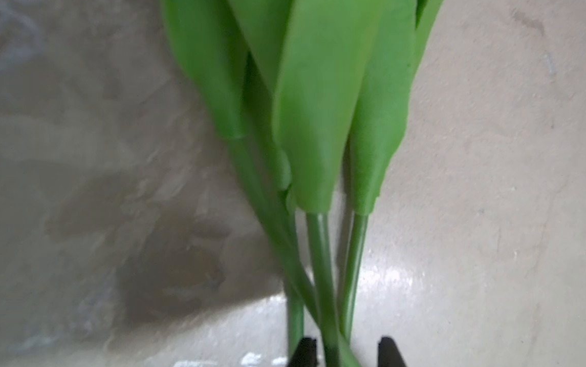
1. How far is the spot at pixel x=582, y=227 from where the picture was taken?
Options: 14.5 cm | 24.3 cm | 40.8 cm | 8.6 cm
14.5 cm
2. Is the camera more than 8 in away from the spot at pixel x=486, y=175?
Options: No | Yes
No
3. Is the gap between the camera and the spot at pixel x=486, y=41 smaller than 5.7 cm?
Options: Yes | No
No
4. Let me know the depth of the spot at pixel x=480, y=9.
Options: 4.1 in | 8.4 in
4.1 in
